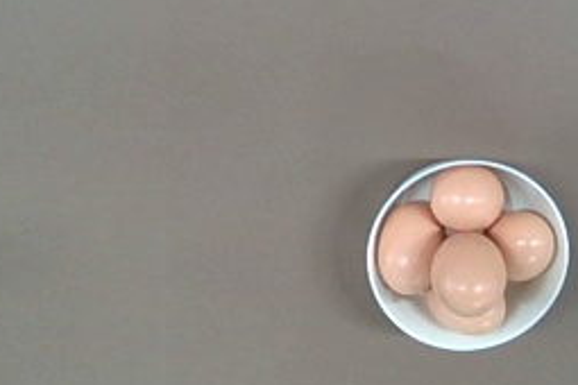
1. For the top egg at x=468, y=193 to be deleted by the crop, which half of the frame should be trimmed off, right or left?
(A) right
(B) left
(A) right
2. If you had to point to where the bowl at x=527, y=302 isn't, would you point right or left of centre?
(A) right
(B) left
(B) left
